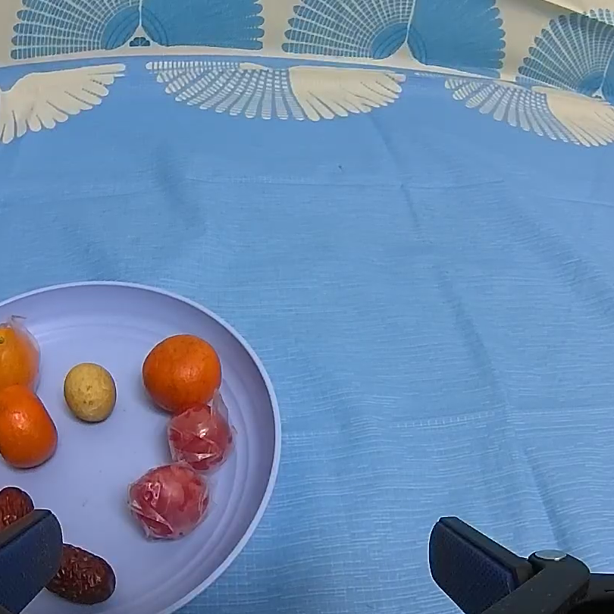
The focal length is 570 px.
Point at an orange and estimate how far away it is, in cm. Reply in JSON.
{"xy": [181, 371], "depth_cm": 26.2}
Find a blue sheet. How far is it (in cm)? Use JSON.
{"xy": [602, 354], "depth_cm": 30.4}
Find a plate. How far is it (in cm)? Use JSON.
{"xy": [105, 324], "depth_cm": 30.6}
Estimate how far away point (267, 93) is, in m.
0.513
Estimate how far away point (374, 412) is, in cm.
27.8
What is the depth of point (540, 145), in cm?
47.6
